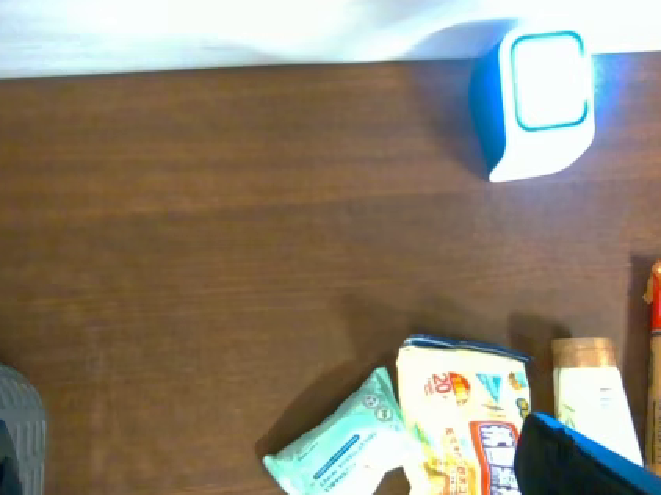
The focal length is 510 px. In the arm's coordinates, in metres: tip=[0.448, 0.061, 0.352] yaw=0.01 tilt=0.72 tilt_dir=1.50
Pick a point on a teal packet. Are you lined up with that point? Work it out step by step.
Teal packet: at (328, 469)
Spot straight below the gripper: (237, 411)
Error right in the image: about 0.075 m
Error up in the image: about -0.045 m
Image right, in the arm's axes = (cos(yaw), sin(yaw)) = (cos(0.01), sin(0.01)) = (1.000, 0.010)
Image up, in the arm's axes = (-sin(yaw), cos(yaw)) = (-0.010, 1.000)
Move = error right * image right + error up * image up = 0.075 * (1.000, 0.010) + (-0.045) * (-0.010, 1.000) = (0.075, -0.044) m
New position = tip + move = (0.448, 0.061) + (0.075, -0.044) = (0.523, 0.017) m
Distance to move = sqrt(0.075^2 + (-0.044)^2) = 0.087 m
Lined up (within 0.02 m)? 0.087 >= 0.02, so no
